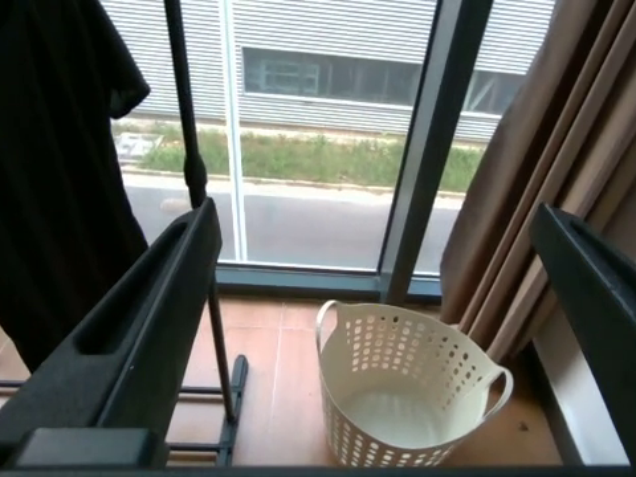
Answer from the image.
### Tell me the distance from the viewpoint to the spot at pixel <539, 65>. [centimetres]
approx. 81.6 centimetres

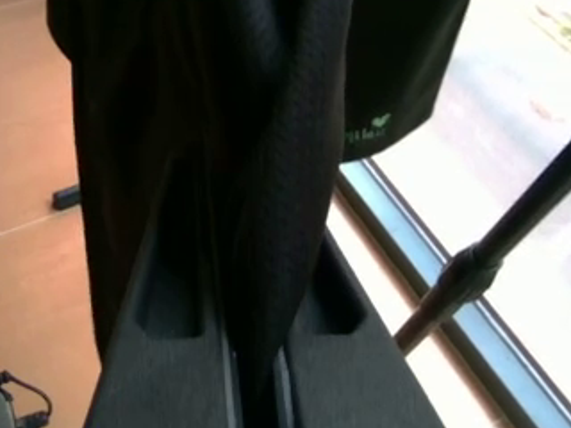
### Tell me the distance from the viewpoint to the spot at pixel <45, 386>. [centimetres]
approx. 106.9 centimetres

